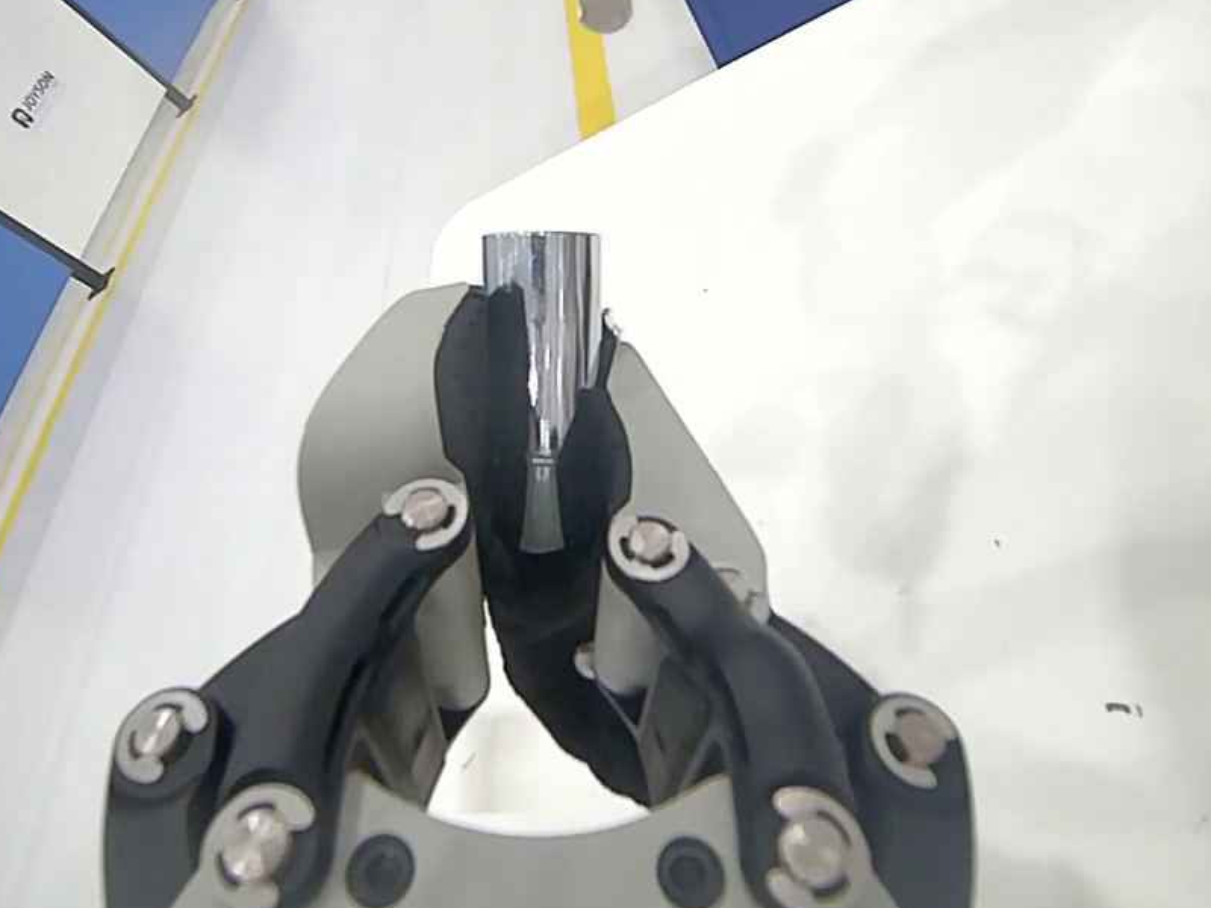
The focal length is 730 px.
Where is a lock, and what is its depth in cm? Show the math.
Position in the image: (542, 370)
Edges: (539, 231), (554, 547)
Size in the image = sqrt((554 - 539)**2 + (547 - 231)**2) = 316 px
Actual size ~ 4.9 cm
Depth = focal length * actual size / size in the image = 730 * 4.9 / 316 = 11.3 cm
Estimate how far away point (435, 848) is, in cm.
6.0
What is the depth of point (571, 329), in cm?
11.0
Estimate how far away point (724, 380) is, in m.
0.455
